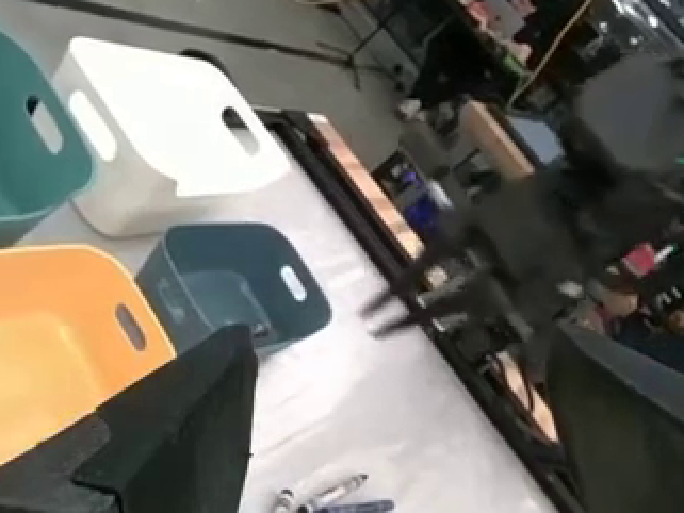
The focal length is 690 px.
**Question:** Taking depth into account, what's the distance between the point at (265,424) and the point at (570,339)? I need it in inches.
**Answer:** Approximately 18.1 inches.

**Question:** Who's farther from the camera here, the point at (133,71) or the point at (570,339)?
**Answer:** The point at (133,71).

**Question:** How far from the camera would you say the point at (265,424) is? I need it in inches.
**Answer:** Approximately 21.1 inches.

**Question:** If you measured straight from the point at (638,143) to the point at (133,71) with a ruler, what would you get? I need it in inches.
**Answer:** Approximately 15.0 inches.

**Question:** camera to the point at (99,216) longer than camera to the point at (467,118)?
**Answer:** No.

**Question:** is the point at (638,469) behind the point at (638,143) depth-wise
**Answer:** No.

